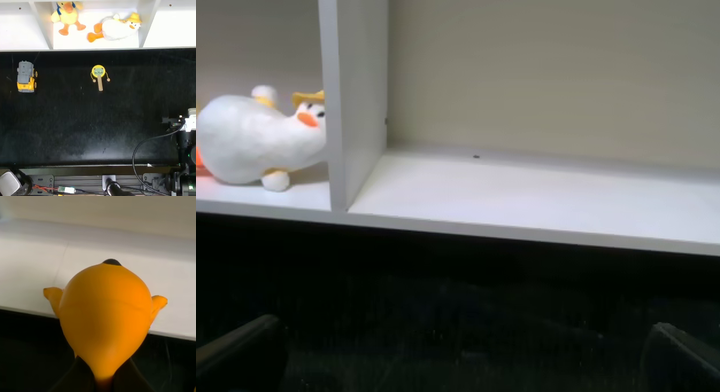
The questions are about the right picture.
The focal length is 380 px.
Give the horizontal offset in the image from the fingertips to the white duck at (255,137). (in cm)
17.3 cm to the left
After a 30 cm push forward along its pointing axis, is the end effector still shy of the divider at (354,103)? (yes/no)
No
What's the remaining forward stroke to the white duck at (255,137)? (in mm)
Around 216 mm
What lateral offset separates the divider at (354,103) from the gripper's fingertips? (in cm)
9.2 cm to the left
